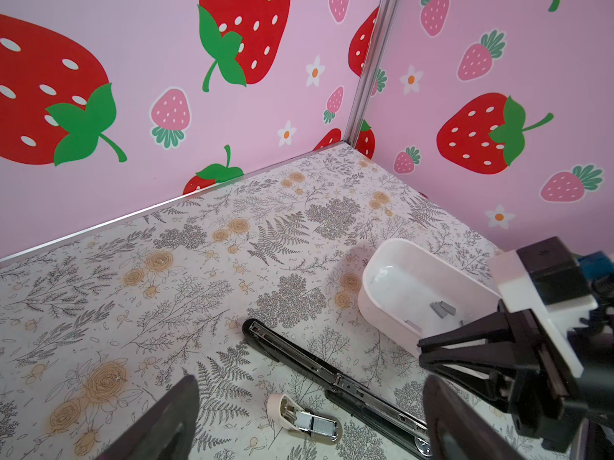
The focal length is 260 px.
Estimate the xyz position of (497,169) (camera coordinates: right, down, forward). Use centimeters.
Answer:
(45.9, -13.5, 61.3)

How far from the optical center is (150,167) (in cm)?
48.9

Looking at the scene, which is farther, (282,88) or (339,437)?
(282,88)

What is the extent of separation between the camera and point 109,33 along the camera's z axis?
1.179 feet

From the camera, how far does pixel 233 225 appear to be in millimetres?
510

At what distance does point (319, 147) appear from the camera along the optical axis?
2.643 feet

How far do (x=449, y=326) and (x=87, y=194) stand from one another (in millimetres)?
650

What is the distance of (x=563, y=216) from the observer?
55.3 centimetres

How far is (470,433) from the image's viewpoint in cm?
6.2

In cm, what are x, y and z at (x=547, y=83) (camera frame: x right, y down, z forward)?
(47.1, -26.7, 50.3)

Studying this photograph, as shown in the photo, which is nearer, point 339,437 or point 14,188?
point 339,437

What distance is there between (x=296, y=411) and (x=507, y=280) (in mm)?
259

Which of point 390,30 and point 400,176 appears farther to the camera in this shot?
point 400,176

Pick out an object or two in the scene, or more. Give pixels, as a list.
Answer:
- white tray (378, 302)

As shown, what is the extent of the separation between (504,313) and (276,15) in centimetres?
57.1

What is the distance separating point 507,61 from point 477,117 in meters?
0.106

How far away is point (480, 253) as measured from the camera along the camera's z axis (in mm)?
582

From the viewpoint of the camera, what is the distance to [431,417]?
8.2 cm
